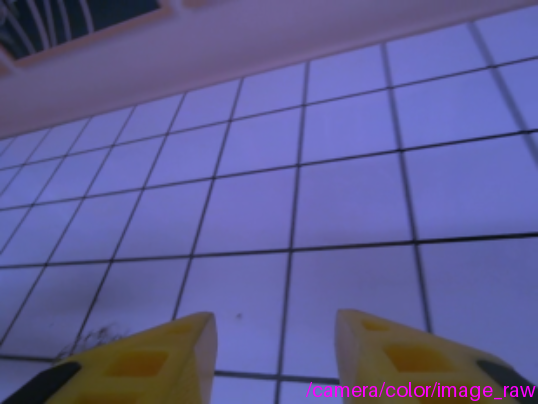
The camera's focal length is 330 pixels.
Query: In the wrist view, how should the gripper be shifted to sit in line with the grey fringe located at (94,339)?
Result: For a straight-on approach to the grey fringe located at (94,339), shift the end effector 161 millimetres left and 170 millimetres down.
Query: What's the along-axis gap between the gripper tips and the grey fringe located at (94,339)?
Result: The axial distance from the jaws to the grey fringe located at (94,339) is 145 millimetres.
